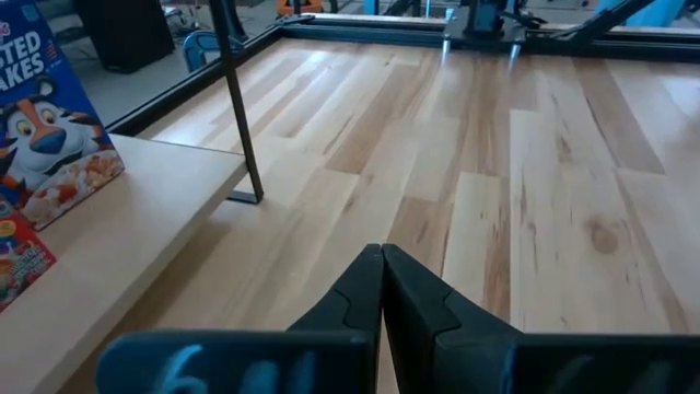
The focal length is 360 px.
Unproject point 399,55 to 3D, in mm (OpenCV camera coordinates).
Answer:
(77, -237, 575)

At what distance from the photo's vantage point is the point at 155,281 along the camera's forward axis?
0.809 ft

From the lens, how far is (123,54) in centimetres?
283.7

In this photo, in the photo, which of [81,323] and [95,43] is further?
[95,43]

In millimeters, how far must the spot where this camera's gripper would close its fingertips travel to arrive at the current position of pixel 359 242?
159

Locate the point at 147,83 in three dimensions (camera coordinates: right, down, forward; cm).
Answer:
(-161.7, -92.0, 276.4)

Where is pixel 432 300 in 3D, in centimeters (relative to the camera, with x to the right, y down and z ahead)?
(1.6, 2.0, 7.0)

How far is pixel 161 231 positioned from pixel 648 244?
33.6 cm

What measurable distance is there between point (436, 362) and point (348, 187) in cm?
26.5

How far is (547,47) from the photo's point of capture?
0.55 metres

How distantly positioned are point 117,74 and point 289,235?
342.4 centimetres

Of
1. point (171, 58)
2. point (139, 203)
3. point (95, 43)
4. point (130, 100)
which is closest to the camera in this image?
point (139, 203)

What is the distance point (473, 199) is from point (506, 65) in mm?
330

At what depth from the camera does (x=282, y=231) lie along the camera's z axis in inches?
11.03

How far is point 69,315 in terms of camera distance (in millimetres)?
178

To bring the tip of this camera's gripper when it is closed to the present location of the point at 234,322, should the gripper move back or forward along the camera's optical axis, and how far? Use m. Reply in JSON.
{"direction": "forward", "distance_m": 0.112}

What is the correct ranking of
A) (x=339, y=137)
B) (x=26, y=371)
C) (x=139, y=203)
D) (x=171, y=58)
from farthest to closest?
(x=171, y=58) > (x=339, y=137) > (x=139, y=203) > (x=26, y=371)

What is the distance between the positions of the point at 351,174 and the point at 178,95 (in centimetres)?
28.7

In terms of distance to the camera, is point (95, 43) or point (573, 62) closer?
point (573, 62)

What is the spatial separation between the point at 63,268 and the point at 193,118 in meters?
0.27

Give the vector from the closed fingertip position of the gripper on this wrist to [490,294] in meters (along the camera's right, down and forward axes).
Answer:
(0.079, 0.042, 0.119)

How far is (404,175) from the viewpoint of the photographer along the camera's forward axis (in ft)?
1.08

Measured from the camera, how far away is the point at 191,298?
0.24m

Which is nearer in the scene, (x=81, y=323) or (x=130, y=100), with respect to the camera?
(x=81, y=323)

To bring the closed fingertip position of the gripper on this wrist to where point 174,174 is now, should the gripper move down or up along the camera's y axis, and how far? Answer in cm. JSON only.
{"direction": "up", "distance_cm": 3.9}

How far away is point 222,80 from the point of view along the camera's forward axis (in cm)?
52.4

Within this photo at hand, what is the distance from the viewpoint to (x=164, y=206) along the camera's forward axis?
0.24m
